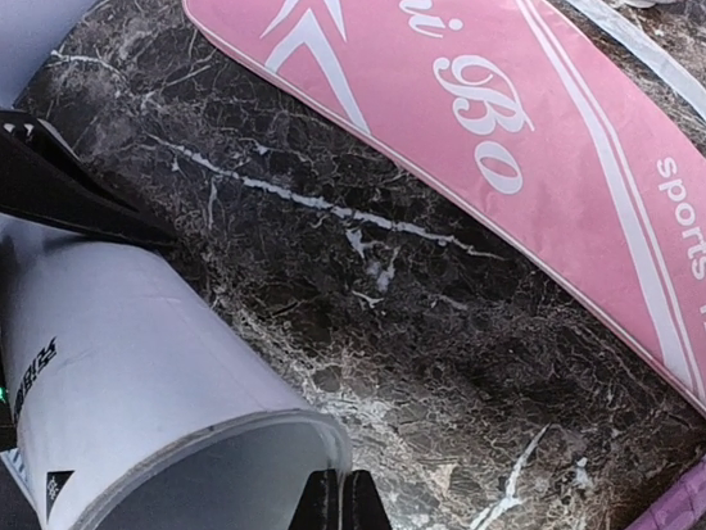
how far away is pixel (584, 150) from the camera in this shot
Measure in millimeters. Reply in plain English.
Close to 232 mm.
is pixel (466, 112) more distant from the lens than pixel (538, 529)
True or false?
true
Looking at this photo, is pixel (302, 366) farther from the camera than pixel (182, 474)? True or false?
true
Camera distance of pixel (470, 291), in millimeters? Reply in plain English.
About 240 mm from the camera.
distance from camera to pixel (669, 155), in millimeters? Reply in plain English.
It's about 217 mm away.
Any idea how far pixel (669, 155) is from pixel (466, 112), in millimeters? Reply in plain English.
It comes to 133 mm.
Based on this photo, what's the distance between pixel (182, 474) and pixel (584, 150), in millimeters? Reply in plain English.
approx 256 mm
Give me the direct distance from pixel (538, 529) to pixel (302, 366). Measure in millimeters. Reply in plain English.
Close to 167 mm.
